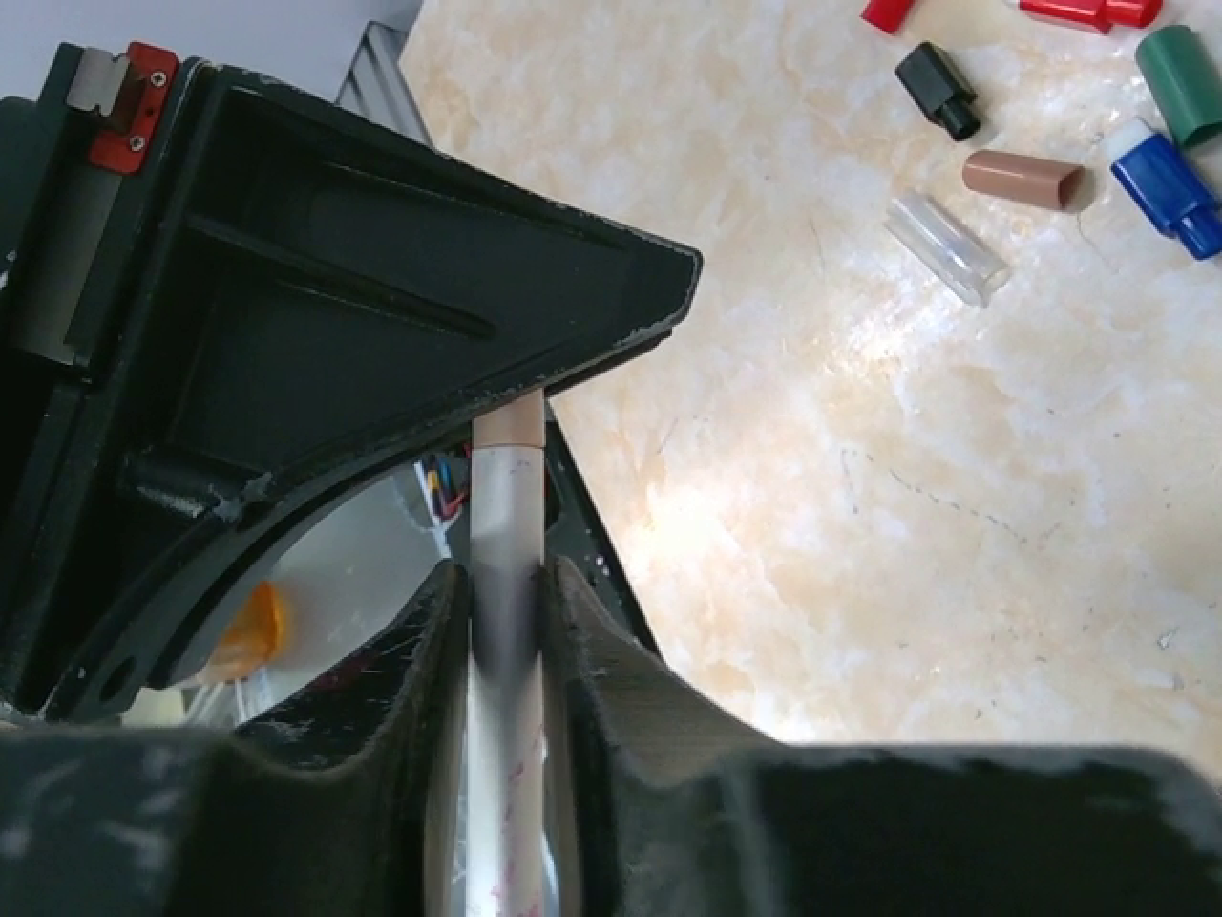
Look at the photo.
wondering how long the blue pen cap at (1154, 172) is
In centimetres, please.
4.2 cm

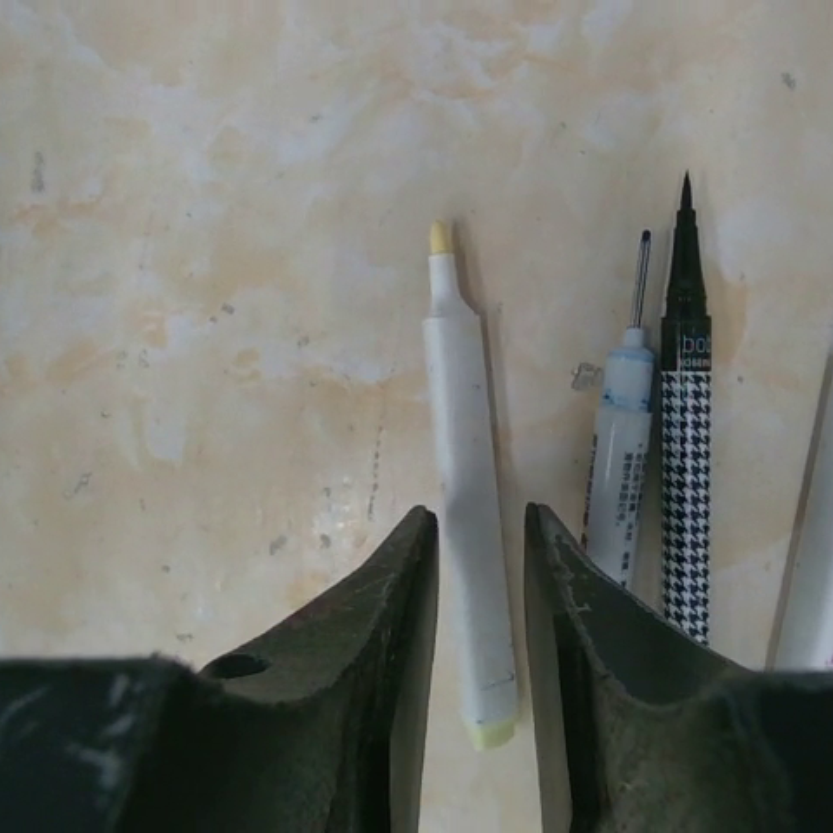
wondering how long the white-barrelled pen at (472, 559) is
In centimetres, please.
11.5 cm

